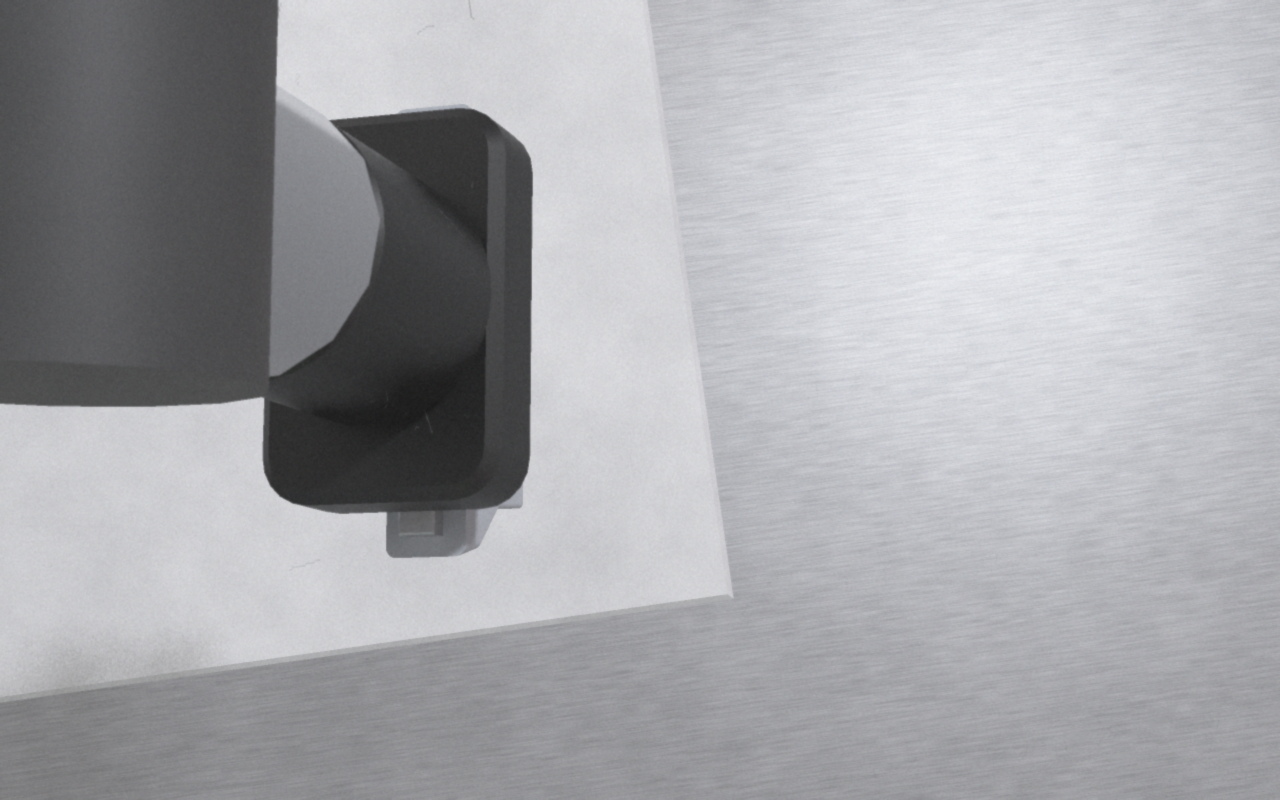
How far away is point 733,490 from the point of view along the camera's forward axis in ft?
5.509

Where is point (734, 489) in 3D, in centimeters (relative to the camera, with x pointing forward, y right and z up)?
(167.9, 7.4, -7.0)

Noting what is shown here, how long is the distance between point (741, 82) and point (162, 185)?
1407mm

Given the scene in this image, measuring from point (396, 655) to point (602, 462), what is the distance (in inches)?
36.57

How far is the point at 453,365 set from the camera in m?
0.467

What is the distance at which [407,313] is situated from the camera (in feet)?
1.430

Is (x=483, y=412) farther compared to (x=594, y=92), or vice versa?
(x=594, y=92)

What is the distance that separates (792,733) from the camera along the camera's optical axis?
1661mm

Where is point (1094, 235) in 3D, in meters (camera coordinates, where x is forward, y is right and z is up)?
(1.698, 0.361, 0.131)

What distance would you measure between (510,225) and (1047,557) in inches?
49.14

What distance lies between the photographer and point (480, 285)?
0.468 m

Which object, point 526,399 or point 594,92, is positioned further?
point 594,92

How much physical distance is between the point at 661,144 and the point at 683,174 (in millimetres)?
924

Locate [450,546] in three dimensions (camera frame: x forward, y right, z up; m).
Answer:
(0.503, -0.045, -0.035)

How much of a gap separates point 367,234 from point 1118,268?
53.39 inches

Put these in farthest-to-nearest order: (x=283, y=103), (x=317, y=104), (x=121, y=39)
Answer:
(x=317, y=104) > (x=283, y=103) > (x=121, y=39)

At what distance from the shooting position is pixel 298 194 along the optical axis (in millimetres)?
384

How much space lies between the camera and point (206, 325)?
1.101 ft

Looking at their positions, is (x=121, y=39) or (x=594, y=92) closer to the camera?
(x=121, y=39)

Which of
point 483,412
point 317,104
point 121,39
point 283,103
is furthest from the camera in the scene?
point 317,104

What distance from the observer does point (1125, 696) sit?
5.455 feet

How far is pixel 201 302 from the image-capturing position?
1.100 ft

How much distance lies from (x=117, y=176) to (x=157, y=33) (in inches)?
0.94
